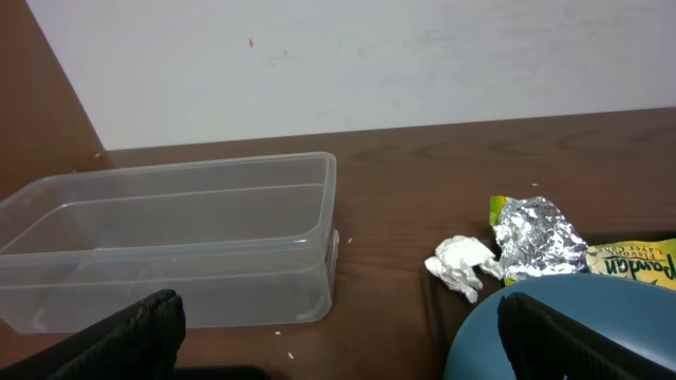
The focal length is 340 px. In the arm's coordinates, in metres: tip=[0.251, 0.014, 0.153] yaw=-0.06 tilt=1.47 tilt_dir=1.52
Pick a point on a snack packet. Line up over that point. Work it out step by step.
Snack packet: at (637, 264)
Spot straight below the gripper: below the picture
Offset right in the picture ~ 0.202 m
Offset up in the picture ~ 0.116 m
Picture right, in the arm's axes = (cos(yaw), sin(yaw)) = (cos(-0.06), sin(-0.06)) = (0.998, -0.060)
Picture up, in the arm's axes = (-sin(yaw), cos(yaw)) = (0.060, 0.998)
Move = offset right * picture right + offset up * picture up = 0.202 * (0.998, -0.060) + 0.116 * (0.060, 0.998) = (0.209, 0.104) m
Goal = tip + move = (0.251, 0.014) + (0.209, 0.104) = (0.460, 0.118) m
Distance to move = sqrt(0.209**2 + 0.104**2) = 0.233 m
Lined up before moving (within 0.02 m)? 0.233 >= 0.02, so no
